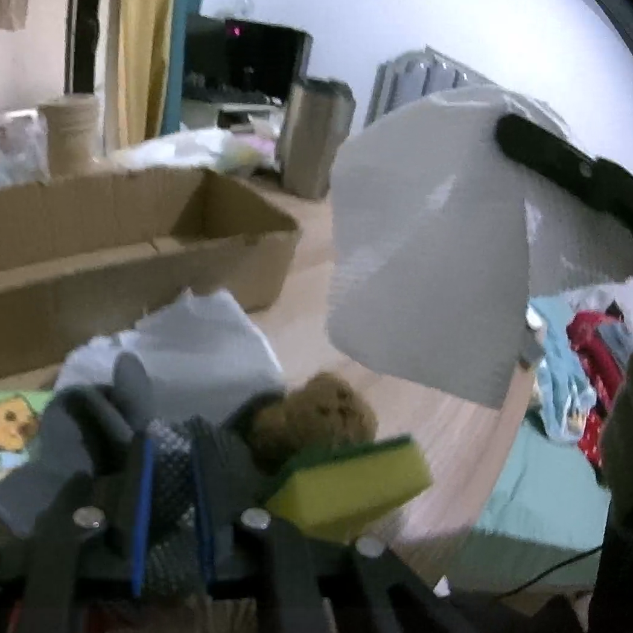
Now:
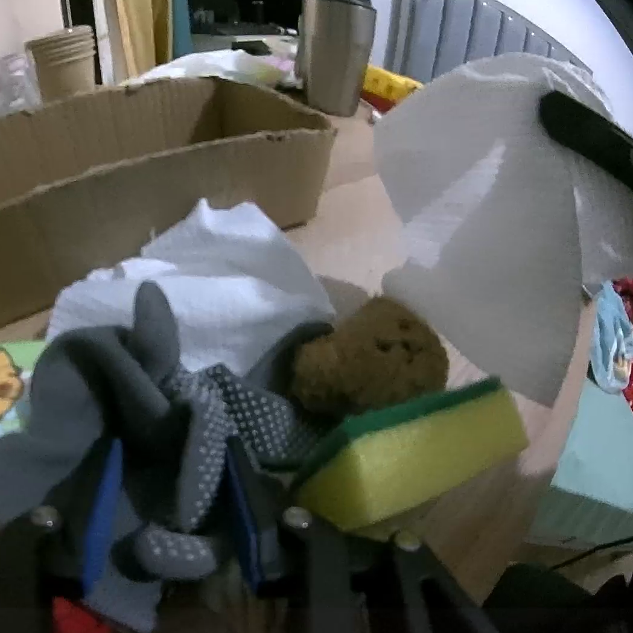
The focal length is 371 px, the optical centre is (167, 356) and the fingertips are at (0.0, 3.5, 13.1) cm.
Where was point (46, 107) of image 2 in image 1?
[57, 180]
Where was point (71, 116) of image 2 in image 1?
[78, 192]
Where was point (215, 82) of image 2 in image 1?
[203, 173]
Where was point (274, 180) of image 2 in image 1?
[246, 272]
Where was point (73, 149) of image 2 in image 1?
[78, 221]
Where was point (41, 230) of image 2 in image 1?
[56, 302]
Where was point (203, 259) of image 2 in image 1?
[184, 336]
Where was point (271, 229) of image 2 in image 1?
[240, 315]
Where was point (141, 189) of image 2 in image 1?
[138, 276]
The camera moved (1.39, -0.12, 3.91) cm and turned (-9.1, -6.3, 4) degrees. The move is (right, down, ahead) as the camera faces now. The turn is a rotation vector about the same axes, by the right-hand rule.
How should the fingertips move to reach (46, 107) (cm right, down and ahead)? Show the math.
In image 1: (57, 180)
Lens distortion: too large to triangulate
Depth ≈ 19.4 cm
Right of the camera ≈ -8.0 cm
Down from the camera ≈ -16.4 cm
From the fingertips = (right, down, depth) − fingertips = (-8.0, -16.4, 19.4) − (0.0, 3.5, 13.1) = (-8.0, -19.9, 6.3) cm
Between the fingers? no
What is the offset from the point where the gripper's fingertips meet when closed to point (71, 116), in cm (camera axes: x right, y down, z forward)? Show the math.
In image 1: (78, 192)
Lens distortion: too large to triangulate
Depth ≈ 20.6 cm
Right of the camera ≈ -6.5 cm
Down from the camera ≈ -16.2 cm
From the fingertips = (right, down, depth) − fingertips = (-6.5, -16.2, 20.6) − (0.0, 3.5, 13.1) = (-6.5, -19.7, 7.5) cm
Between the fingers? no
